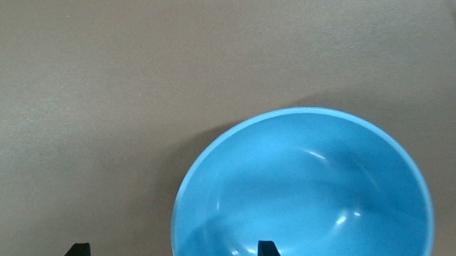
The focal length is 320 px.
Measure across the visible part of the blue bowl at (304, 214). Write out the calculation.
True size ≈ 12.9 cm
Opposite edges: (171, 228), (430, 196)
Size in the image = sqrt((430 - 171)^2 + (228 - 196)^2) = 261 px
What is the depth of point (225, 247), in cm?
19.2
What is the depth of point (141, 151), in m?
0.210
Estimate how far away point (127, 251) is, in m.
0.221
